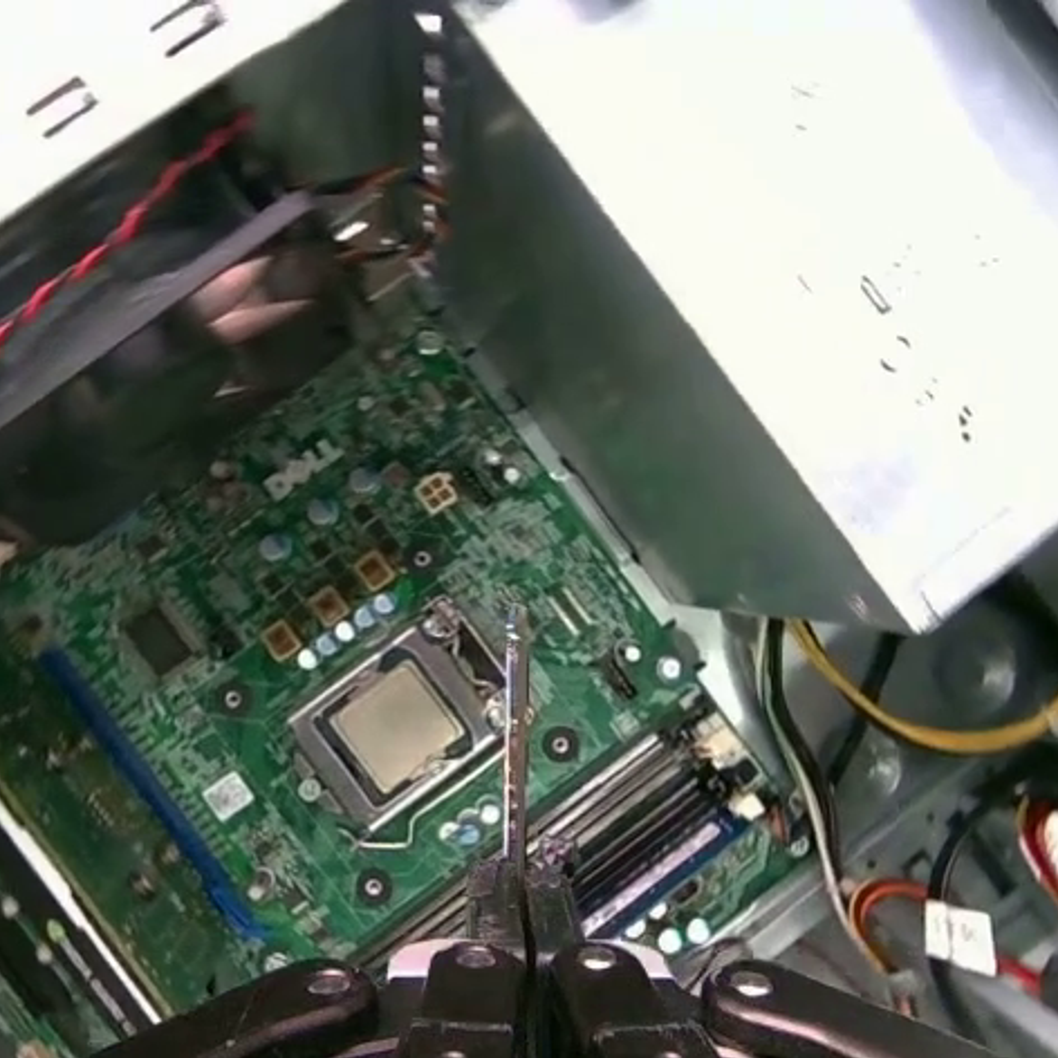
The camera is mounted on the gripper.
The CPU socket @ (400, 727) width? Report lengths in cm.
6.6 centimeters

